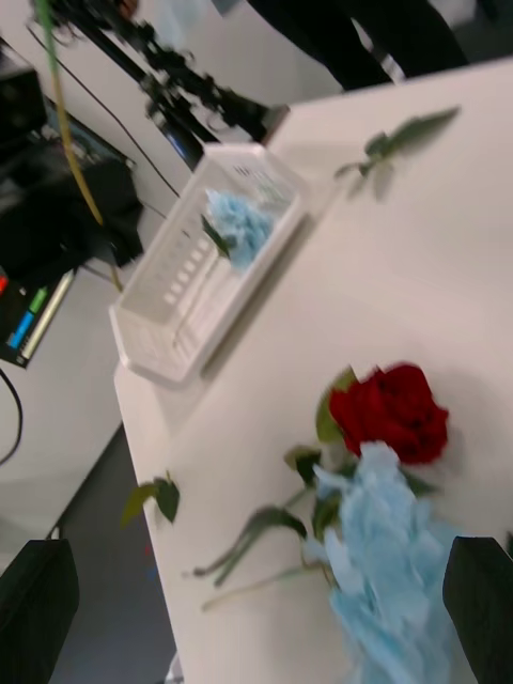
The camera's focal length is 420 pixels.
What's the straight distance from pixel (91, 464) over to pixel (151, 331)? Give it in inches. Estimated: 94 in.
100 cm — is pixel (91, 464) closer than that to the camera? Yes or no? no
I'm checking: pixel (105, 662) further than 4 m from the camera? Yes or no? no
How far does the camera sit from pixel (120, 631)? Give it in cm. The depth is 184 cm.
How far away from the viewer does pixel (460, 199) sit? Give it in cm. 41 cm.
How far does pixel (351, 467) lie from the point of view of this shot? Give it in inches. It's roughly 12 in from the lens.
